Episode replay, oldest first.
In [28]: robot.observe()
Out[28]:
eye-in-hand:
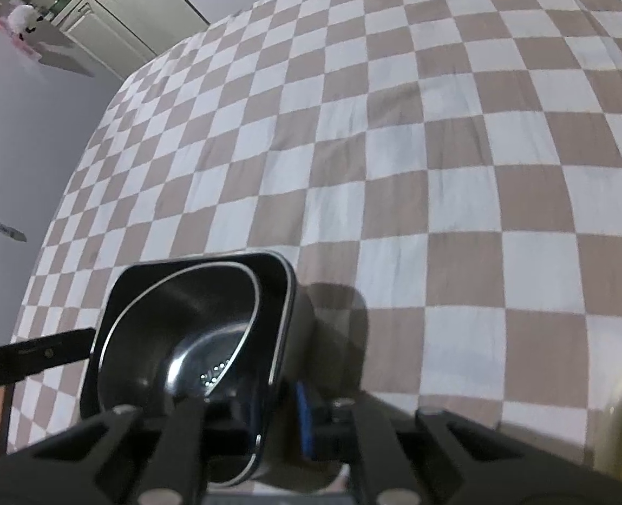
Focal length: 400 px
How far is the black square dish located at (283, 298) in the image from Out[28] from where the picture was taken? about 15.5 cm
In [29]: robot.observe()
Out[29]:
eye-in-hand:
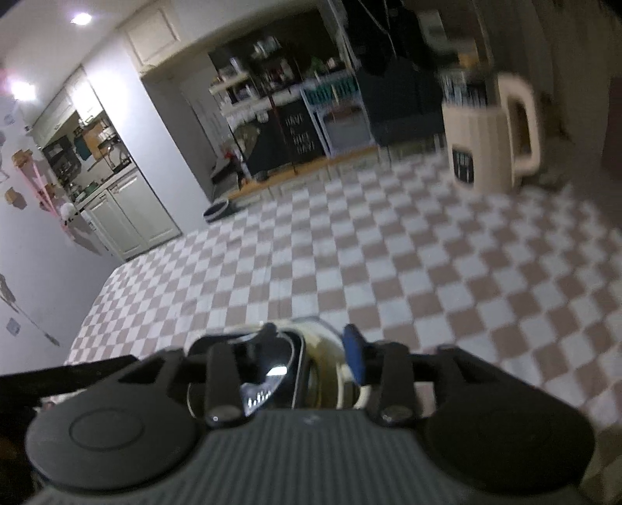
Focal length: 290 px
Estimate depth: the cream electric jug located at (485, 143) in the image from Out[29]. about 36.4 cm
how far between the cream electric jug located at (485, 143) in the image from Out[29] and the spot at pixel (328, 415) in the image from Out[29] about 46.5 cm
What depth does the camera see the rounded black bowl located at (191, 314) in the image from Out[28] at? about 19.1 cm
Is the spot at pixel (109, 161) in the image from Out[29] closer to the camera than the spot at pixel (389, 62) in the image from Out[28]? nope
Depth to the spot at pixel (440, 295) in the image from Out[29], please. about 31.9 cm
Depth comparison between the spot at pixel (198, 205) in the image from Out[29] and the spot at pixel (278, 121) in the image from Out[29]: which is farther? the spot at pixel (198, 205) in the image from Out[29]
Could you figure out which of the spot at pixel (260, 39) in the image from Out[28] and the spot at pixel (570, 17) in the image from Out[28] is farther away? the spot at pixel (260, 39) in the image from Out[28]
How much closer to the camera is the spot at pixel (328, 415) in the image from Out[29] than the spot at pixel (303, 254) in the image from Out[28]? 17.4 cm
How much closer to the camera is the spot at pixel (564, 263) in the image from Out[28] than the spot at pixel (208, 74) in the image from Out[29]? 175.8 cm
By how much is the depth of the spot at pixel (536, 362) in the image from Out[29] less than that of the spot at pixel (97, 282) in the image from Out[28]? 12.1 cm
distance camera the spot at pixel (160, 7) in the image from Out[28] about 184.6 cm
